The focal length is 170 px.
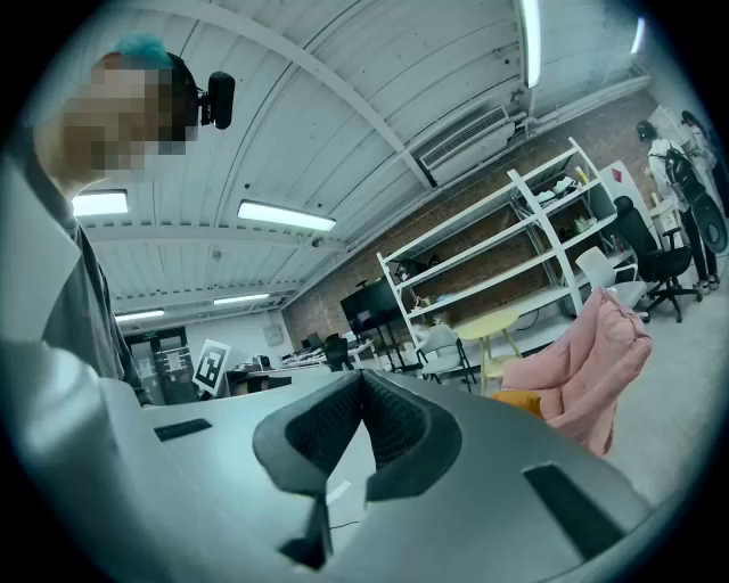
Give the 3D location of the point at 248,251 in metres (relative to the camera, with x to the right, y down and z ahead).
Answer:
(-1.984, -0.631, 2.567)

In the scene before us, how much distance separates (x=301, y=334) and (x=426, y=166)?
5.233m

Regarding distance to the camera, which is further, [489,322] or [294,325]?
[294,325]

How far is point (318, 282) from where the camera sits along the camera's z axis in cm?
436.9

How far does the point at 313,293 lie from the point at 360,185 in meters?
3.137

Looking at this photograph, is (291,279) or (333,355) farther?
(291,279)

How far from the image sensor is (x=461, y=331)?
1517 millimetres

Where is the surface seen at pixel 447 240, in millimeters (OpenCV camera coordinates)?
(1251, -727, 2447)

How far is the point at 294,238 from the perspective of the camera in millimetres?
2644

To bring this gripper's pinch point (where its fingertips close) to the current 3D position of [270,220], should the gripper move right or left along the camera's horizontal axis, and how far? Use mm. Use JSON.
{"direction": "left", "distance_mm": 1005}

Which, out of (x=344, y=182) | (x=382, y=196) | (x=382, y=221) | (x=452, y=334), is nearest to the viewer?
(x=452, y=334)

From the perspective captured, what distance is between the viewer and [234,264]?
2.701 metres

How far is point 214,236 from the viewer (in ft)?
5.512

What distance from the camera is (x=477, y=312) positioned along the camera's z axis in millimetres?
2270

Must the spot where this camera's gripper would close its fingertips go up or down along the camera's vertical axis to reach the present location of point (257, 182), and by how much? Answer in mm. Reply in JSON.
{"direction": "up", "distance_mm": 1186}

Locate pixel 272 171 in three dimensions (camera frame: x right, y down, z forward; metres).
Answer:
(-0.963, -1.215, 1.458)

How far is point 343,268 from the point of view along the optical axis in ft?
12.478

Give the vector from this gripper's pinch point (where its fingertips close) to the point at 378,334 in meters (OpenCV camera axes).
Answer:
(0.262, 0.839, 3.141)

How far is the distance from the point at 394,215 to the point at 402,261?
1006mm

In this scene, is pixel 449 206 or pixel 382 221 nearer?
pixel 449 206

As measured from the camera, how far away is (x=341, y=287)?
3.890 meters

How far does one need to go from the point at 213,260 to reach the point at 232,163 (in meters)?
1.853

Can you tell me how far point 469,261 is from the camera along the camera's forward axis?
2.282 m

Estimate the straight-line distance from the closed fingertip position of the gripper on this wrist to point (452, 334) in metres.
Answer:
1.969

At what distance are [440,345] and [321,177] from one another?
2.452 meters

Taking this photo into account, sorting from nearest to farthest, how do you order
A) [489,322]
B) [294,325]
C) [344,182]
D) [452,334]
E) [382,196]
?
[489,322]
[452,334]
[344,182]
[382,196]
[294,325]

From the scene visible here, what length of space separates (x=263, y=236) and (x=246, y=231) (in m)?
0.254
